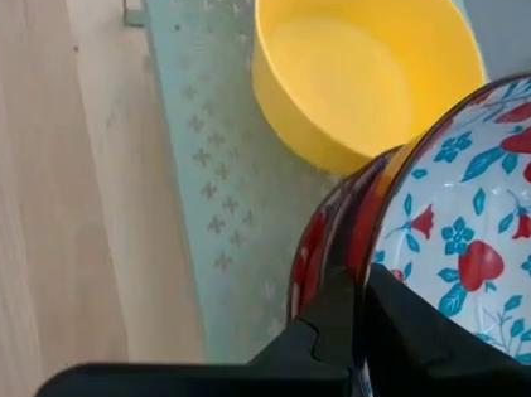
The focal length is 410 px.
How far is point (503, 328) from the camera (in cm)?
15.8
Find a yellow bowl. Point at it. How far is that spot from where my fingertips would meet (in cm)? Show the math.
Where the fingertips would meet: pixel (349, 282), depth ≈ 10.9 cm
Yellow bowl: pixel (367, 58), depth ≈ 23.1 cm
Forward = object depth - fingertip depth = 23.1 - 10.9 = 12.2 cm
Right of the fingertips ≈ 2.2 cm
Down from the fingertips ≈ -10.6 cm
Total distance = √(forward² + right² + down²) = √(12.2² + 2.2² + (-10.6)²) = 16.3 cm
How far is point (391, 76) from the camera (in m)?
0.230
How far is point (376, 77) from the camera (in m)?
0.229
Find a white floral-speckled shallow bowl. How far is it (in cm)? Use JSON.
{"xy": [521, 235], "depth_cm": 16.1}
